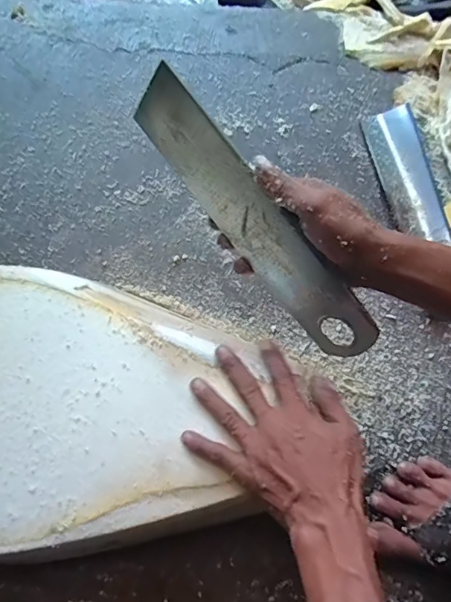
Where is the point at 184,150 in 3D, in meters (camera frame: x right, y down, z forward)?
(-0.038, -0.139, 0.412)

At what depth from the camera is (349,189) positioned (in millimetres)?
647

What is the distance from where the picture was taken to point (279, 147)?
656mm

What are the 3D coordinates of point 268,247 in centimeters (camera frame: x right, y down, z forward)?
(4.0, -5.0, 41.6)

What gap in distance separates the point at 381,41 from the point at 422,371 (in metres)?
0.518

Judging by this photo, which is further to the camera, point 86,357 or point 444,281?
point 86,357

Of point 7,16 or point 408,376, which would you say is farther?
point 7,16

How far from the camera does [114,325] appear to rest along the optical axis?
1.562 ft

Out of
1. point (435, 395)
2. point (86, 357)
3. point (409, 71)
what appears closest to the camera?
point (86, 357)

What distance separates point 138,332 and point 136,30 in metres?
0.517

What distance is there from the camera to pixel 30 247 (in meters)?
0.605

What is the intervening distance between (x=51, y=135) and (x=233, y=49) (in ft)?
1.016

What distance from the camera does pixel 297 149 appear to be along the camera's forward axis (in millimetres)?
656

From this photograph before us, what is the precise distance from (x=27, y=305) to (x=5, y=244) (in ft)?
0.560

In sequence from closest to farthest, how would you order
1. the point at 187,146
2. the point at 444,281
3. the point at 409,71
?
the point at 444,281 → the point at 187,146 → the point at 409,71

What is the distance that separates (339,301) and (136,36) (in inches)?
22.35

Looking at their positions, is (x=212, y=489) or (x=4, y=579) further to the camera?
(x=4, y=579)

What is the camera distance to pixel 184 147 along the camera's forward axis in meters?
0.411

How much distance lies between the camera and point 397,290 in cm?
38.6

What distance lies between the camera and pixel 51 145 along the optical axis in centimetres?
64.8

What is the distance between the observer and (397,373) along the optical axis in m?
0.569

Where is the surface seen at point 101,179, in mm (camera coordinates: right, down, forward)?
(-177, -173, 638)

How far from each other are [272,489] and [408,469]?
23.2 cm
